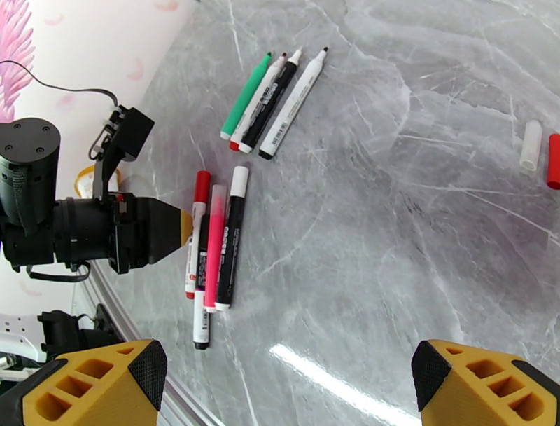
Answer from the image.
The whitish cap @ (530, 145) has a depth from the camera of 149 millimetres.
Of the spot at (241, 408) and the spot at (80, 286), the more remote from the camera is the spot at (80, 286).
In this image, the depth of the spot at (527, 181) is roughly 156 millimetres.
